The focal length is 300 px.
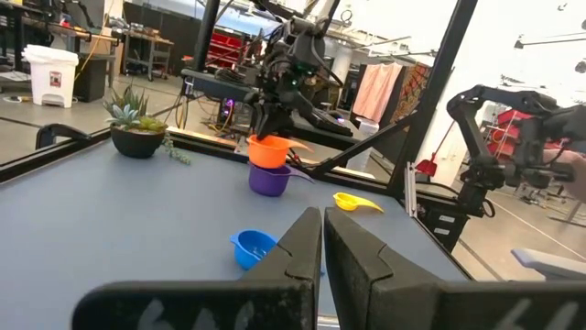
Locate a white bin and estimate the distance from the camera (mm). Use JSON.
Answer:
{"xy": [50, 74], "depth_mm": 3338}

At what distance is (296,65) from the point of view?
0.56 metres

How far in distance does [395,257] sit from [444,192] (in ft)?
3.30

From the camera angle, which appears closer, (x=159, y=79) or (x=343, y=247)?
(x=343, y=247)

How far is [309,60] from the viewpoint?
0.56 metres

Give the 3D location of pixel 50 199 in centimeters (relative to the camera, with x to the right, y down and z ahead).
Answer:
(-33.6, 4.3, 40.4)

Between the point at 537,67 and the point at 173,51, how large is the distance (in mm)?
5169

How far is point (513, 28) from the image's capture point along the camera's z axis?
3.84m

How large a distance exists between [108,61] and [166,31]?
0.94 meters

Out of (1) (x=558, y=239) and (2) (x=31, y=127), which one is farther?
(1) (x=558, y=239)

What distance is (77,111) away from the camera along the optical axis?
3.56m

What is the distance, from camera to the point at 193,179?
1.923ft

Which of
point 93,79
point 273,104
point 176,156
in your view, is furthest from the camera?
point 93,79

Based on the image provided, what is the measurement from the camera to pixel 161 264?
13.59 inches

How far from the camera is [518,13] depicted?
379.7 cm

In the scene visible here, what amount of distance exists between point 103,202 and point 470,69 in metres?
4.72

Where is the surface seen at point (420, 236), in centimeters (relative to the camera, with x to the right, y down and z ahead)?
(25.8, 14.0, 61.1)

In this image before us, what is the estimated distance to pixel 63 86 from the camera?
342.9 cm
